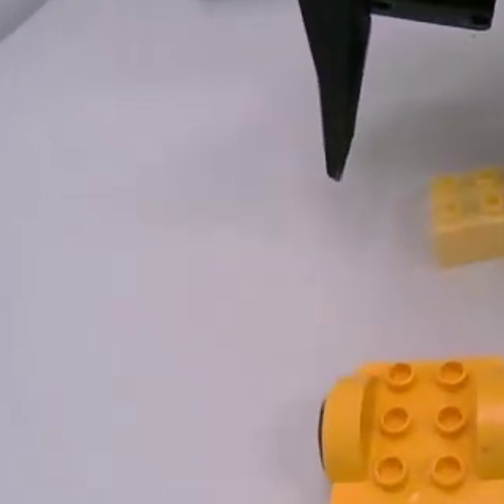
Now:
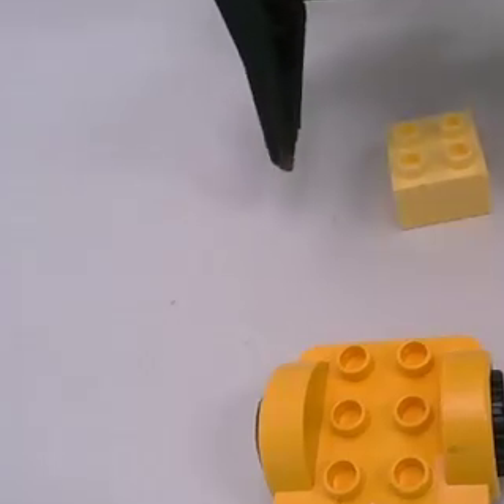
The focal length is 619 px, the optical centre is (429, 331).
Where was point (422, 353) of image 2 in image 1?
[459, 370]
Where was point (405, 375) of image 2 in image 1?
[444, 388]
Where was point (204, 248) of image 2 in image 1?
[267, 280]
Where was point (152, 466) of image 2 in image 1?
[222, 464]
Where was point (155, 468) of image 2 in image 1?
[225, 465]
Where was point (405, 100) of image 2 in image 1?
[444, 155]
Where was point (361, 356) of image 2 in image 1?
[406, 371]
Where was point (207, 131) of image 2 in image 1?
[269, 179]
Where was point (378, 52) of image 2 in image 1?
[421, 113]
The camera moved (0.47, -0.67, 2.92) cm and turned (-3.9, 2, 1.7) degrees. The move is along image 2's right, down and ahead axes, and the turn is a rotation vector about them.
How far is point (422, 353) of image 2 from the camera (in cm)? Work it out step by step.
Match in image 1: (459, 370)
Lens distortion: small
With the camera's turn undone = (459, 370) rotated by (3.9, -2, -1.7) degrees = (438, 327)
Shift in y = 327 - 353 = -26 px
Pixels from centre = 327 - 331 = -4 px
Depth = (focal length * move down - pixels from centre * move ahead) / shift = (619 * (-0.67) - (-4) * 2.92) / (-26) = (-414.73 - (-11.68)) / (-26) = -403.05 / (-26) = 15.5 cm
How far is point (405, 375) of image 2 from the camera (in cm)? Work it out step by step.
Match in image 1: (444, 388)
Lens distortion: small
With the camera's turn undone = (444, 388) rotated by (3.9, -2, -1.7) degrees = (423, 346)
Shift in y = 346 - 375 = -29 px
Pixels from centre = 346 - 331 = 15 px
Depth = (focal length * move down - pixels from centre * move ahead) / shift = (619 * (-0.67) - 15 * 2.92) / (-29) = (-414.73 - 43.8) / (-29) = -458.53 / (-29) = 15.8 cm
